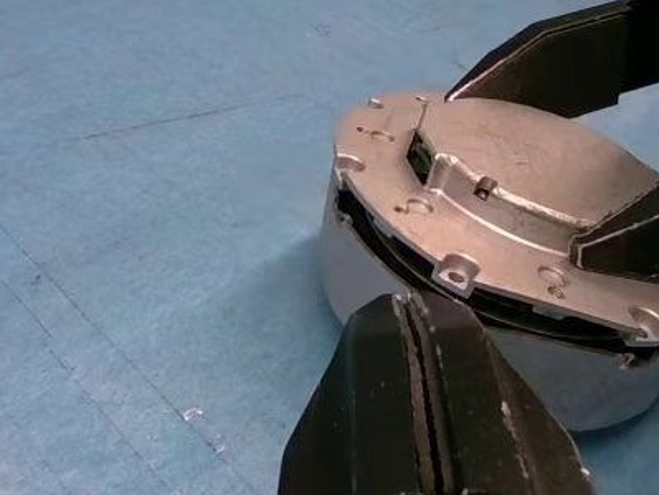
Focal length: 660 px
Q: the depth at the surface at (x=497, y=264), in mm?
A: 118
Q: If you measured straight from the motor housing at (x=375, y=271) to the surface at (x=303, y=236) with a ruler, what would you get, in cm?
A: 5.2
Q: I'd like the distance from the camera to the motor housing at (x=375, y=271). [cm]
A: 12.8
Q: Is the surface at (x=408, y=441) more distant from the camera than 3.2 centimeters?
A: Yes
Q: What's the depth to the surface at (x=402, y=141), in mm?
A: 146
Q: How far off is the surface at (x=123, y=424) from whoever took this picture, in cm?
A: 13.1
